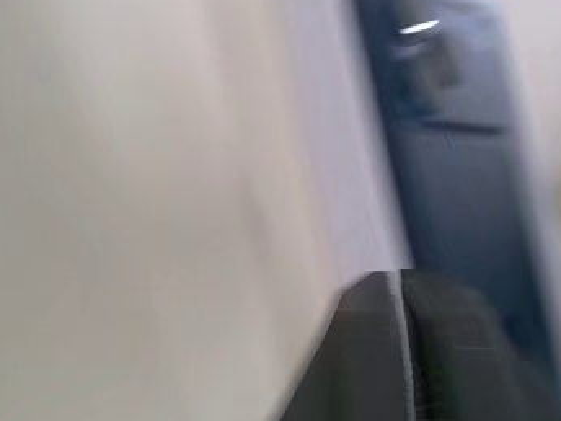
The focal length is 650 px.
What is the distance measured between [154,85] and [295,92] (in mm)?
42

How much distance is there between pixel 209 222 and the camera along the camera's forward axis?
147mm

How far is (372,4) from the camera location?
16.5cm

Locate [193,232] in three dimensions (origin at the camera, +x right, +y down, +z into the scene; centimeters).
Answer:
(-1.9, 0.5, 14.3)

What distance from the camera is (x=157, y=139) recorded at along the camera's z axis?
0.470ft

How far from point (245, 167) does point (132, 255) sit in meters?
0.038

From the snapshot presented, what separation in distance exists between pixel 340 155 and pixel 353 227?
19mm

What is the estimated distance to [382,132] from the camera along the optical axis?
16.4cm

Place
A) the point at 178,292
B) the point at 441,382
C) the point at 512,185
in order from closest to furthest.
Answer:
the point at 441,382
the point at 178,292
the point at 512,185

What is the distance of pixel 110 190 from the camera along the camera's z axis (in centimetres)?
13.3

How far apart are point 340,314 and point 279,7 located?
11.7 centimetres

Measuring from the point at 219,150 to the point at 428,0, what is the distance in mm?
77

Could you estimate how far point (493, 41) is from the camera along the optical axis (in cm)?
20.9

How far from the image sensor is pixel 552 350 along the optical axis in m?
0.208

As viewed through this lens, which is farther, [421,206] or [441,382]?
[421,206]

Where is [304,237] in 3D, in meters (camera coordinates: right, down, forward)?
(0.006, 0.007, 0.165)

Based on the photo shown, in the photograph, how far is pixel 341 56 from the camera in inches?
6.20

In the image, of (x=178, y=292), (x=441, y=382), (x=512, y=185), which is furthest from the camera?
(x=512, y=185)

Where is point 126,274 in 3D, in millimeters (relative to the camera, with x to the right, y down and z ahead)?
(-30, 13, 131)

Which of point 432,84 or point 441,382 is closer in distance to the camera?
point 441,382

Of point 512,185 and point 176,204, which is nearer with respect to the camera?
point 176,204

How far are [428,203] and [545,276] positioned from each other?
0.080 meters

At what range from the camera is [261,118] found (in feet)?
0.540
